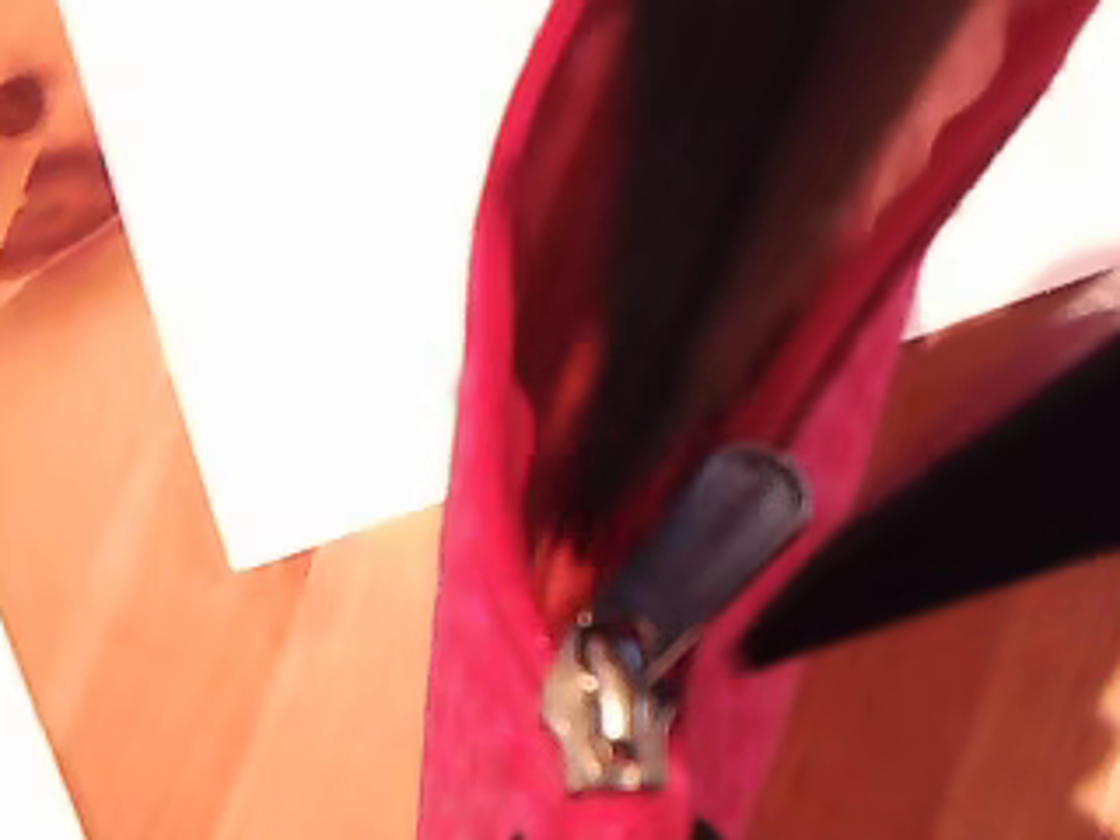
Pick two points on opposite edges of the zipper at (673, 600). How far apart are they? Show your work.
True span ≈ 3.1 cm
Endpoints: (568, 790), (759, 448)
Span in the image = sqrt((759 - 568)^2 + (790 - 448)^2) = 392 px
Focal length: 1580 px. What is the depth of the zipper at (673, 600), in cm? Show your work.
Distance = focal length * true span / span in the image = 1580 * 3.1 / 392 = 12.5 cm
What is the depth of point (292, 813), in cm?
33.2
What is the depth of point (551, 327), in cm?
13.8
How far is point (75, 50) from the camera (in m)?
0.36
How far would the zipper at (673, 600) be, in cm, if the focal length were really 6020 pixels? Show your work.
Distance = focal length * true span / span in the image = 6020 * 3.1 / 392 = 47.6 cm
